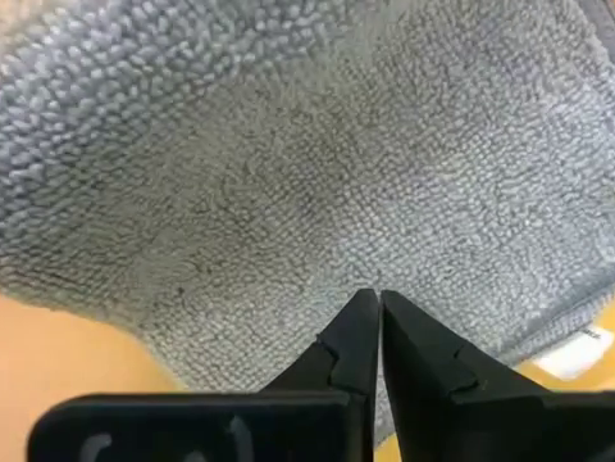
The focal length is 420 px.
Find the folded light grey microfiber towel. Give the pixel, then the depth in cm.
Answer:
(311, 167), 10.9 cm

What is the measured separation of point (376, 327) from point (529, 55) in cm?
8.1

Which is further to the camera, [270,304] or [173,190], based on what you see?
[270,304]

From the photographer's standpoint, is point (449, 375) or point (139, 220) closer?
point (449, 375)

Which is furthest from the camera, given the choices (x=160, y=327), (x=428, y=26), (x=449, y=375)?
(x=160, y=327)

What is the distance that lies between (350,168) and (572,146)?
6.5cm

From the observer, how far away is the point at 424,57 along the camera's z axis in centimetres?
9.9

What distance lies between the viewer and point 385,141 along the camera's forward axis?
0.108m

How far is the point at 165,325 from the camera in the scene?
0.409 ft

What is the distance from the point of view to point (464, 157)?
113 millimetres

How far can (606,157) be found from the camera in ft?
0.373

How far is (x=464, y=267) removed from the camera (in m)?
0.124

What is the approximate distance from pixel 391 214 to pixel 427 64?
1.61 inches

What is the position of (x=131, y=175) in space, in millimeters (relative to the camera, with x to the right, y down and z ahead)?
(-41, -13, 100)

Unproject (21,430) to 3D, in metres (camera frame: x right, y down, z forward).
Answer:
(-0.096, 0.067, 0.146)

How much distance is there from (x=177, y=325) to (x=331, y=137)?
2.78 inches

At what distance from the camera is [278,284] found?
124 millimetres

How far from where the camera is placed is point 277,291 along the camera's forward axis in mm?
124
